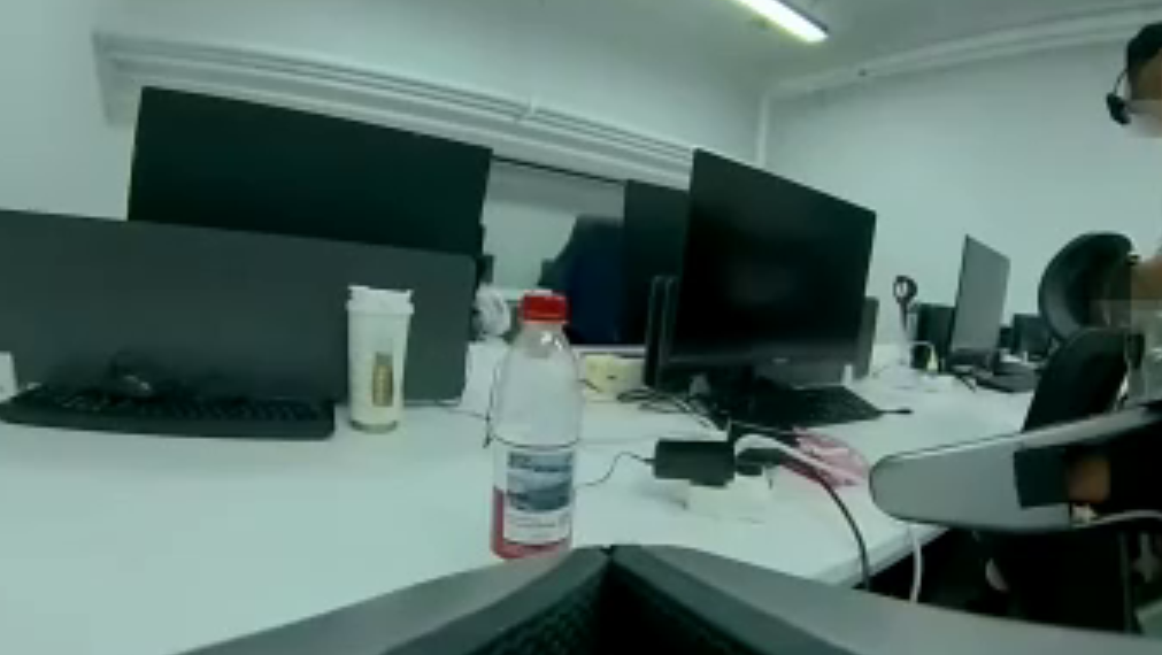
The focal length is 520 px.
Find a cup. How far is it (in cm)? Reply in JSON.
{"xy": [377, 360], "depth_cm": 64.2}
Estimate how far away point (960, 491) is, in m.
0.150
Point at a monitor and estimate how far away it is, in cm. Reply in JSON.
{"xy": [301, 167], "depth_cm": 77.2}
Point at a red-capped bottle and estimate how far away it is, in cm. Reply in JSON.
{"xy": [532, 439], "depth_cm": 34.2}
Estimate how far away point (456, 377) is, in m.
0.819
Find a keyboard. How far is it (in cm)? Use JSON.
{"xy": [167, 418], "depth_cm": 52.2}
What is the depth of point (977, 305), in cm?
145.6
